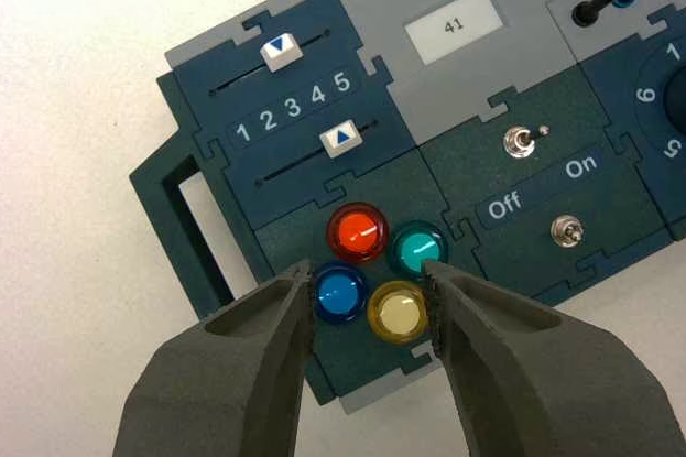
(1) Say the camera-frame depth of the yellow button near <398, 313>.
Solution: I'd estimate 24.7 centimetres.
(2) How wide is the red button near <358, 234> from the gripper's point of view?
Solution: About 3.2 centimetres.
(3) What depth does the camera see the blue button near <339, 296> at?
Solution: Depth: 24.7 centimetres.
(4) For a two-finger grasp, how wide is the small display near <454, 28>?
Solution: I'd say 2.5 centimetres.
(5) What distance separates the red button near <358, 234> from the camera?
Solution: The red button near <358, 234> sits about 24.8 centimetres away.
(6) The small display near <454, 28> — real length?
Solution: It measures roughly 5.0 centimetres.
